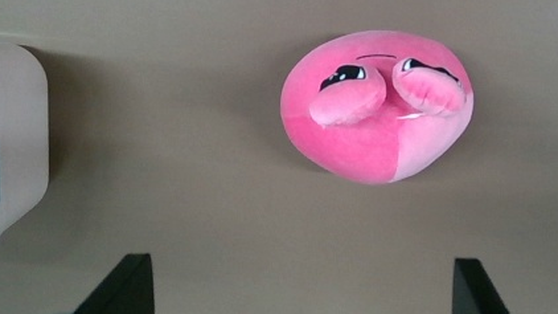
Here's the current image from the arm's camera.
Q: Is the gripper currently to the right of the toy at (x=377, y=113), so that it must move left?
A: no
Q: Looking down the gripper's axis, how far ahead of the tips is the toy at (x=377, y=113) (cm)? A rough figure will do. Just the number.
A: 25
